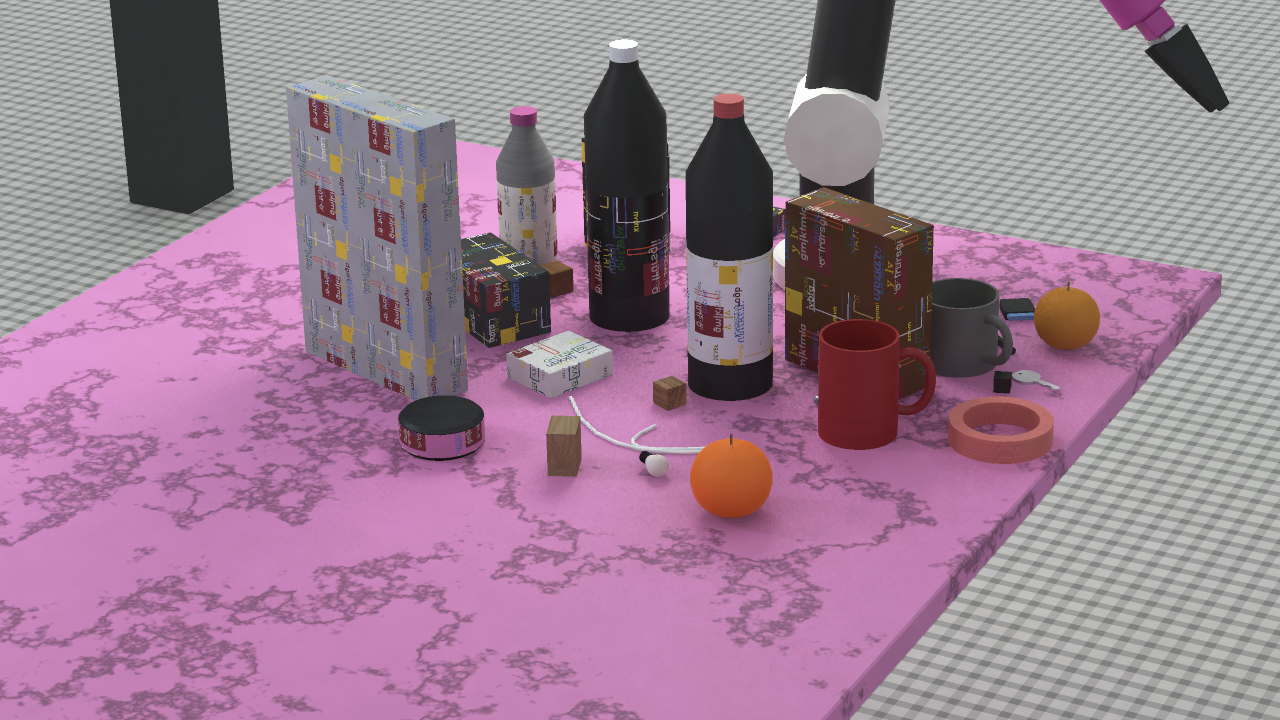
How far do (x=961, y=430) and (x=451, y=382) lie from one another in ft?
1.736

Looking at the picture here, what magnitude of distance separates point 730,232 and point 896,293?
0.178 m

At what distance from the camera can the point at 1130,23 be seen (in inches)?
117.48

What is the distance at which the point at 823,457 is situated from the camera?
108.14 inches

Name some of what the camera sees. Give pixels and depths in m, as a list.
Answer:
- bottle [729,260]: 2.804 m
- box [559,364]: 2.888 m

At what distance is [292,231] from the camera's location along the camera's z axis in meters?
3.317

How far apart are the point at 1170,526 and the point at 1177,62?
4.931 ft

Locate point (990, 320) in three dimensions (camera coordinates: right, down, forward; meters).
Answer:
(0.360, -0.041, 2.880)

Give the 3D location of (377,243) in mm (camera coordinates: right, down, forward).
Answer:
(-266, -118, 2845)

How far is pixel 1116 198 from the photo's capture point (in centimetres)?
560.8

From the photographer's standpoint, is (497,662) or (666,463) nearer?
(497,662)

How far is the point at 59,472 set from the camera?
2748mm

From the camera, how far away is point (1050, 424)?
2750 millimetres

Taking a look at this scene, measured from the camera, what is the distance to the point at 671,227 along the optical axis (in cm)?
330.6

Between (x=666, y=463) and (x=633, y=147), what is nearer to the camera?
(x=666, y=463)

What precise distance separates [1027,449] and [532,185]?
0.685 m

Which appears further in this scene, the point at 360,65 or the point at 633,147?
the point at 360,65

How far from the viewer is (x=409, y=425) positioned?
2.752 metres
